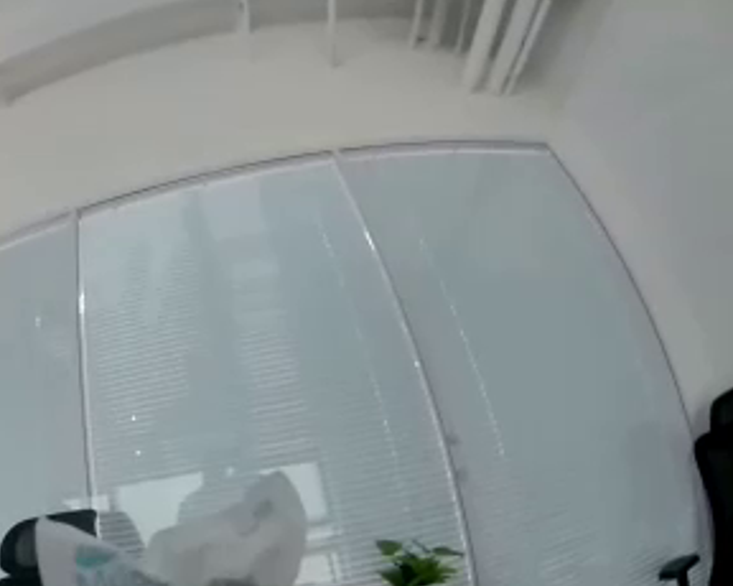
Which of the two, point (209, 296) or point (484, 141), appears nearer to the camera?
point (209, 296)

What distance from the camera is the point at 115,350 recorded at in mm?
1040

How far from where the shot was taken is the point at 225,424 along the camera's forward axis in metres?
1.01

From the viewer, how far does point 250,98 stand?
1.78m

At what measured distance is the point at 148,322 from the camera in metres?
1.12

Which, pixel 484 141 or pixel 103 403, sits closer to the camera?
pixel 103 403

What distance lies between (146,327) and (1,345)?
1.864 ft

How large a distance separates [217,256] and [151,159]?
605 millimetres

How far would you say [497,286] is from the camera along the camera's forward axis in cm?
148.0

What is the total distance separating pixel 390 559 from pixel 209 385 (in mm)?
734

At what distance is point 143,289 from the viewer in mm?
1174

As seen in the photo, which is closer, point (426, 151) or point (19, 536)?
point (19, 536)

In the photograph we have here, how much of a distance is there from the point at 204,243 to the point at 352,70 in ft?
4.25

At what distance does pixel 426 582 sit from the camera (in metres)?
0.77

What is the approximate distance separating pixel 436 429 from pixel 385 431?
0.524 feet

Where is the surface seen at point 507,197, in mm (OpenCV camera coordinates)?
(589, -402, 1738)

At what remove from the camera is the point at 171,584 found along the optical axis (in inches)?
2.84

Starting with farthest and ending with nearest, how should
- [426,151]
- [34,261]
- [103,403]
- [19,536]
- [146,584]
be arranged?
1. [426,151]
2. [34,261]
3. [103,403]
4. [19,536]
5. [146,584]

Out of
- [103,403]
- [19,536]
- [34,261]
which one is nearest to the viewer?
[19,536]

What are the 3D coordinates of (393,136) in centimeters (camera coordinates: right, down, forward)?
(13.7, -67.4, 178.3)

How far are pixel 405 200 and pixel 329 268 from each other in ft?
1.49

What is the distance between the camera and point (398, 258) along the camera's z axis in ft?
4.73

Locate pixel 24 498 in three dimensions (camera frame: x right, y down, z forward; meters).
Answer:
(-0.982, 0.565, 0.705)
